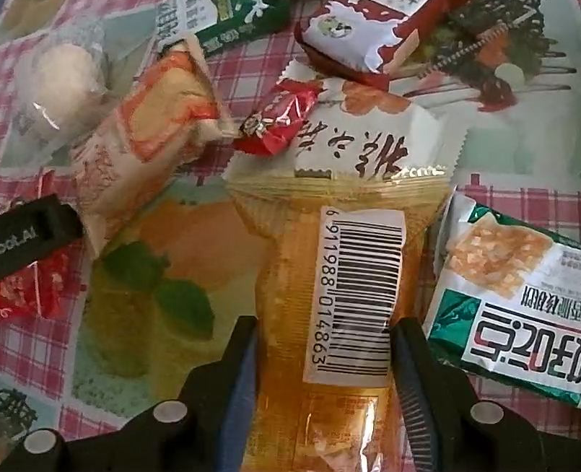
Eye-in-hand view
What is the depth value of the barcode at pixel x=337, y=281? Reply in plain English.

Seen from the camera, the barcode at pixel x=337, y=281 lies at a depth of 4.5 in.

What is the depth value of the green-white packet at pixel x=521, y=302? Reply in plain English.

Seen from the camera, the green-white packet at pixel x=521, y=302 lies at a depth of 5.0 in.

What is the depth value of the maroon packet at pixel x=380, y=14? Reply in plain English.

Seen from the camera, the maroon packet at pixel x=380, y=14 lies at a depth of 6.8 in.

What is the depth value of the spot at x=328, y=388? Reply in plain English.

Seen from the camera, the spot at x=328, y=388 lies at a depth of 4.4 in.

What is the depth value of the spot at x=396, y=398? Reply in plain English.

Seen from the camera, the spot at x=396, y=398 lies at a depth of 4.5 in.

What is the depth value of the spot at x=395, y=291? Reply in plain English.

Seen from the camera, the spot at x=395, y=291 lies at a depth of 4.5 in.

